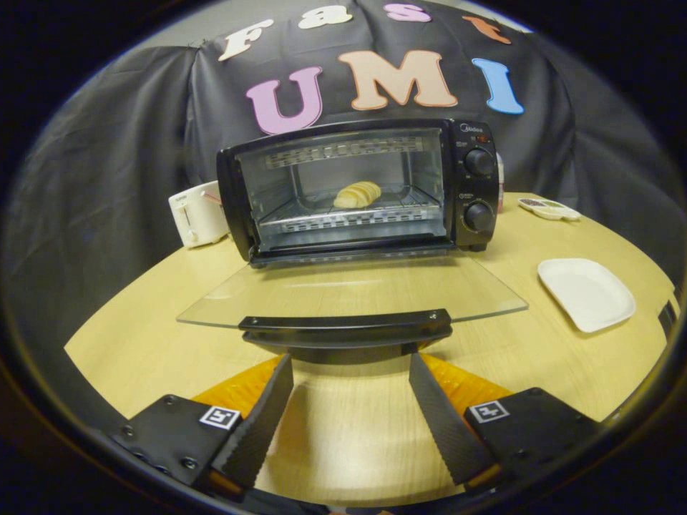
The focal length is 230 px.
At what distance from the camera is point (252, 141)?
0.770 feet

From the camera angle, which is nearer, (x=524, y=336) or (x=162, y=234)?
(x=524, y=336)

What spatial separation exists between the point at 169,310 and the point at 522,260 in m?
0.503

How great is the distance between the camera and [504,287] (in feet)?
0.700

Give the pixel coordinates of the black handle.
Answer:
(345, 323)

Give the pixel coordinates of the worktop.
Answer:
(139, 343)

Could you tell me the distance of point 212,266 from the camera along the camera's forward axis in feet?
1.236

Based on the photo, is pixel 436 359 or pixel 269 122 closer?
pixel 436 359

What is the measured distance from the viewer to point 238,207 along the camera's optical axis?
10.51 inches

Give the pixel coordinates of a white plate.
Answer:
[586,293]

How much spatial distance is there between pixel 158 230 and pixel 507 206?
43.75 inches

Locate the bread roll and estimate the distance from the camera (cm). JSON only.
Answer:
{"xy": [358, 194], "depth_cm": 30.1}

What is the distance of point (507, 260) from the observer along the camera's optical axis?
0.265 m

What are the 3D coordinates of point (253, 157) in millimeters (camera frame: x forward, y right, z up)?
(260, -116, 149)

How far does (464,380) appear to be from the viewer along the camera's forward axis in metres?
0.092

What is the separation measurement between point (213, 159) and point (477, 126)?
0.909 meters

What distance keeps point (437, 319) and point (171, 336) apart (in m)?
0.272

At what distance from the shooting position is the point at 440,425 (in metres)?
0.071

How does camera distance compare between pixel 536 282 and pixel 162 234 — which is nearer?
pixel 536 282

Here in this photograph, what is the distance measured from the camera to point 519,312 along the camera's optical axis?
17.4 cm

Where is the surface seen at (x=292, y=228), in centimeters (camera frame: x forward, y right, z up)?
(31.8, -7.1, 4.6)
